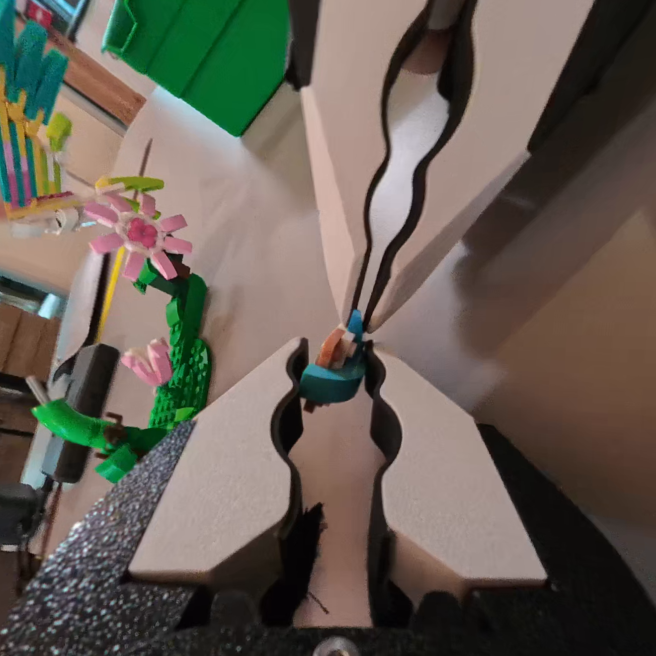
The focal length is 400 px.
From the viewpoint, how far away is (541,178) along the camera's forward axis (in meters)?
0.145

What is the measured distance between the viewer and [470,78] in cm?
11.0

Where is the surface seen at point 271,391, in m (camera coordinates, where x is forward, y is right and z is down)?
(0.104, -0.015, 0.018)

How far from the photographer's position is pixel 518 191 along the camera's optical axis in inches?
5.90

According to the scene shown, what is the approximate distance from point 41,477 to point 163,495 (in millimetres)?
483

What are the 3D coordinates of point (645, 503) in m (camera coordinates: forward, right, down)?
(0.088, 0.074, 0.042)

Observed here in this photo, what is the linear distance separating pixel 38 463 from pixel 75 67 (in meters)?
3.521

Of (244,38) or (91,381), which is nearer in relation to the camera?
(244,38)

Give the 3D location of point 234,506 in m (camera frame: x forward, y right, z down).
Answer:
(0.070, -0.018, 0.034)

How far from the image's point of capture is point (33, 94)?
0.201 meters

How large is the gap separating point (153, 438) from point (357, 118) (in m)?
0.206

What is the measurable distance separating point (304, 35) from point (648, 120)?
0.338 feet

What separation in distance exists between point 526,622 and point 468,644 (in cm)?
1.2

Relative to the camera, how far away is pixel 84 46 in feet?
12.992

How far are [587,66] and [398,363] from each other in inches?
3.31

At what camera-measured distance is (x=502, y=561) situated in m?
0.060

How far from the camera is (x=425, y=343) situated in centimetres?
15.0

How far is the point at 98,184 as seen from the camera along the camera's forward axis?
0.265 metres

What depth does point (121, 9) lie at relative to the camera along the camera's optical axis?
0.353 m
